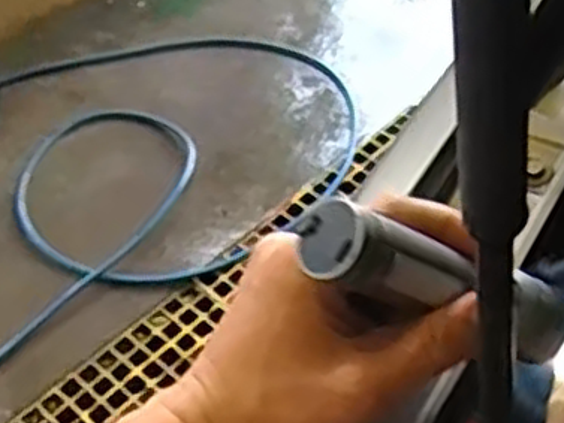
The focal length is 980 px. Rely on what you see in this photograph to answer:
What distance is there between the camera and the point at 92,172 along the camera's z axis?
1977 mm

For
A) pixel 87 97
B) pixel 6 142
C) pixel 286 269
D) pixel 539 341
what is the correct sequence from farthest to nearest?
pixel 87 97 → pixel 6 142 → pixel 539 341 → pixel 286 269

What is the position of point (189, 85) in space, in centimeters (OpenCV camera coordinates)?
(-20.2, -27.6, 216.4)

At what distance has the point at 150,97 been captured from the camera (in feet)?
7.067

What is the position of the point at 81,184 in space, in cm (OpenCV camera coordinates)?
(-39.4, -5.4, 197.4)

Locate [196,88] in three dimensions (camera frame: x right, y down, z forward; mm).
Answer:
(-186, -269, 2166)

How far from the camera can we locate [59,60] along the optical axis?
2.076m

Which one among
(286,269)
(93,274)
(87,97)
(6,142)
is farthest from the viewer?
(87,97)

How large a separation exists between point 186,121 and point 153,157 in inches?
6.98

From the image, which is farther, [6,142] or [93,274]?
[6,142]

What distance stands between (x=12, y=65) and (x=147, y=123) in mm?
294

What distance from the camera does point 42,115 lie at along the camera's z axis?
1955 mm

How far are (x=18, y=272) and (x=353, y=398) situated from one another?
4.943 feet

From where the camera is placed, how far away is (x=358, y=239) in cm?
32.6

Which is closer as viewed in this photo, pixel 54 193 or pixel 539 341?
pixel 539 341

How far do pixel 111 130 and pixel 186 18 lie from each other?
37.9 centimetres

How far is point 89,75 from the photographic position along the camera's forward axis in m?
2.101

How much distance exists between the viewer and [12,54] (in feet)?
6.685

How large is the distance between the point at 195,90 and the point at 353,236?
1.872 m

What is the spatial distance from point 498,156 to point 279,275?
0.194m

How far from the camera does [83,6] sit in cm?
213.8

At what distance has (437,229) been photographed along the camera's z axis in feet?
1.234
